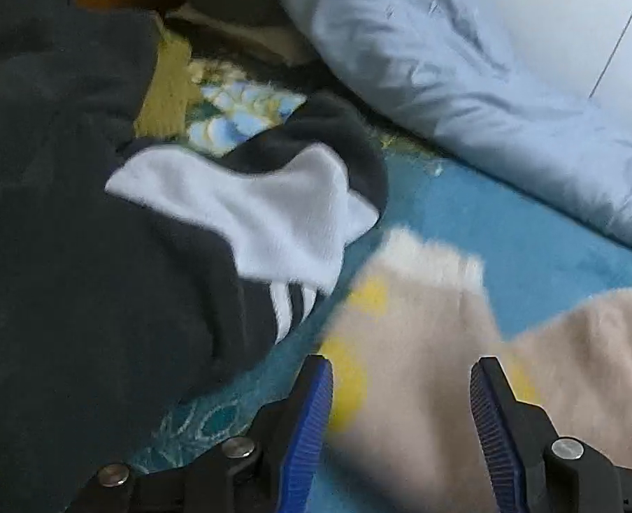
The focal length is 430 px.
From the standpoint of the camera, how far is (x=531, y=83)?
684 mm

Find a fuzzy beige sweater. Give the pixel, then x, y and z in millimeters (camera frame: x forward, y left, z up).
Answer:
(621,377), at (172, -153, -64)

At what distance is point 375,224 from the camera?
328 millimetres

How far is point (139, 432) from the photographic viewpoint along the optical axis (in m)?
0.160

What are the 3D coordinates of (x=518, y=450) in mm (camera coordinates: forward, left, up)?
(73, -39, -40)

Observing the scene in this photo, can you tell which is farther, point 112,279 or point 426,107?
point 426,107

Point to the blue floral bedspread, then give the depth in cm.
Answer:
(551, 251), 37.9 cm

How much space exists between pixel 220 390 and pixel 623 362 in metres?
0.206

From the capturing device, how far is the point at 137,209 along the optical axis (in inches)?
8.72

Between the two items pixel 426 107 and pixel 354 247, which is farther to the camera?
pixel 426 107

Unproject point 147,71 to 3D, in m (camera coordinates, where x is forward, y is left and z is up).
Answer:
(0.350, 0.163, 0.167)

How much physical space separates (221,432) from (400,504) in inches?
3.34

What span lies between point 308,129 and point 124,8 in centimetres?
45.3

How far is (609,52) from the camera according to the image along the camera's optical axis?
1.213 m

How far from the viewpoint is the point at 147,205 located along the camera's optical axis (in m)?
0.226

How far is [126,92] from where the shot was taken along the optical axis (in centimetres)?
31.8

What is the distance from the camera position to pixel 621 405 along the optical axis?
0.162m

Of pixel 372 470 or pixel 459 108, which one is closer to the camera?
pixel 372 470

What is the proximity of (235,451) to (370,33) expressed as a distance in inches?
19.40
